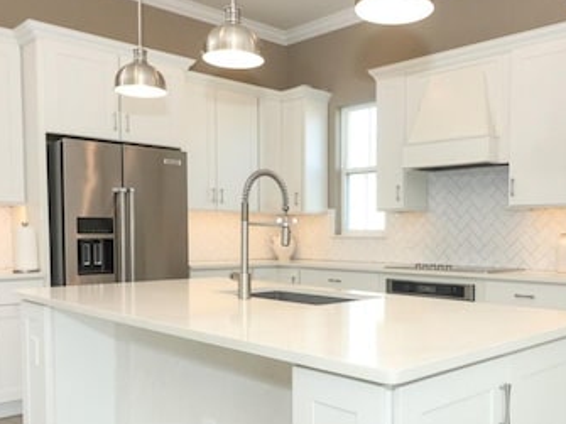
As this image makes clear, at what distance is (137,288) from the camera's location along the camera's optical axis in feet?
9.89

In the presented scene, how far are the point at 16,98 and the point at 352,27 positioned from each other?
279cm

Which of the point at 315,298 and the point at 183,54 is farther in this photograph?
the point at 183,54

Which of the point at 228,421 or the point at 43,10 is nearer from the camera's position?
the point at 228,421

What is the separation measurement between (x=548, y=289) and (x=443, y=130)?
139 centimetres

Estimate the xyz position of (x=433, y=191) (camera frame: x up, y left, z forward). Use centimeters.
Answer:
(16, -121, 478)

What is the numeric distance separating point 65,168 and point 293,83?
2674 mm

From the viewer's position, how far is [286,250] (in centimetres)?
585

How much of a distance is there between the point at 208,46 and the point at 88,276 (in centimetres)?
218

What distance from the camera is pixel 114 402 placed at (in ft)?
9.61

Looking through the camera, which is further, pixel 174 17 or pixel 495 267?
pixel 174 17

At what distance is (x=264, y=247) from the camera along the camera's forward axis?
6.05 metres

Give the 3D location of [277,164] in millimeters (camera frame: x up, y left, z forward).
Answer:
(429, 27, 5760)

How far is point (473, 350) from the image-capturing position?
140 centimetres

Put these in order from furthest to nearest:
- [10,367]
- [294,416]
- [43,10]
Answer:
1. [43,10]
2. [10,367]
3. [294,416]

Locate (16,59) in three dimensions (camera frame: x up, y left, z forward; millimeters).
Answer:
(989, 1737, 4440)

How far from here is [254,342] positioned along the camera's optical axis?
5.18 ft

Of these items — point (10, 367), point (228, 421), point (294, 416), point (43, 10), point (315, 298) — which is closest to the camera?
point (294, 416)

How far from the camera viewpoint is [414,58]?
4996 millimetres

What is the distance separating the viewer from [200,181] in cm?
526

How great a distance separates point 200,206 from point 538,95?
2802 mm

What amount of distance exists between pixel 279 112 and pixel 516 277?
295cm

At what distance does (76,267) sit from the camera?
4.23 meters
